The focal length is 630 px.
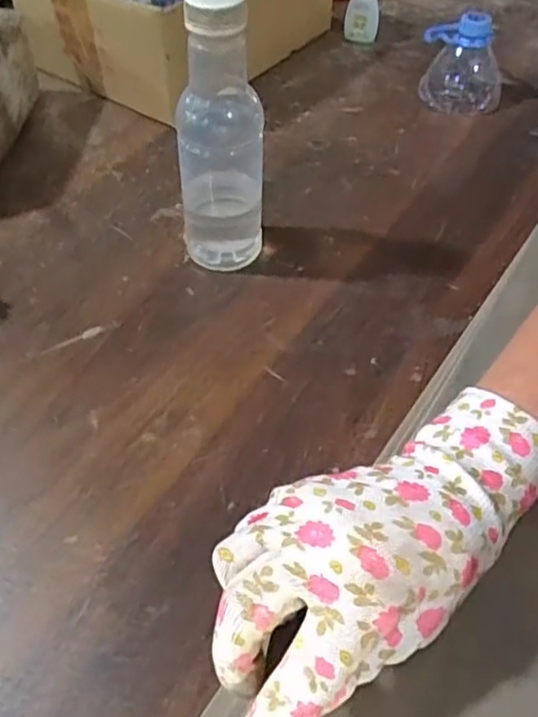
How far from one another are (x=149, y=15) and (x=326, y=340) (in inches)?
13.72

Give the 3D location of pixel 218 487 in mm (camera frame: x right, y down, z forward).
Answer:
(-32, 81, 404)

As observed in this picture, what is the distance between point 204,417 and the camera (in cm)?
43.9

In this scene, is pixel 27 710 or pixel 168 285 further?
pixel 168 285

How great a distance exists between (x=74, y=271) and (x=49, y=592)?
25.9 cm

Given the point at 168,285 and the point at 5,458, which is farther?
the point at 168,285

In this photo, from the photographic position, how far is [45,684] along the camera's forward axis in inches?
13.17

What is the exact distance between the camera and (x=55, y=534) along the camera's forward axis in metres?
0.384

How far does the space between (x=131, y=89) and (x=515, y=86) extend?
42.6cm

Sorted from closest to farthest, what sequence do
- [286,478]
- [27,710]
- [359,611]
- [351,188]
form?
[359,611] < [27,710] < [286,478] < [351,188]

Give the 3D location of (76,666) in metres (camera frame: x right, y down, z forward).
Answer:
(-0.102, 0.163, 0.341)

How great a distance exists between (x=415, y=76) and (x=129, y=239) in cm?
42.7

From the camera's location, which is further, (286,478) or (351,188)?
(351,188)

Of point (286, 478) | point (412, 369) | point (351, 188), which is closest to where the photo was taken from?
point (286, 478)

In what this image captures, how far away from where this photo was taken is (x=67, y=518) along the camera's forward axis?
39.1cm

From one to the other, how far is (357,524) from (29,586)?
219mm

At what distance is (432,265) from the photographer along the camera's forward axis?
0.539m

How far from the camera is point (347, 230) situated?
0.563 m

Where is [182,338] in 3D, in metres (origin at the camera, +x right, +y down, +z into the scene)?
(-0.066, -0.016, 0.483)

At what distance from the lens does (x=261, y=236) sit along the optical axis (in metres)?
0.538

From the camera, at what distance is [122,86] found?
0.649 m

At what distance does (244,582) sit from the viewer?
0.239 metres

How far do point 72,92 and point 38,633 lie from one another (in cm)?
57.8
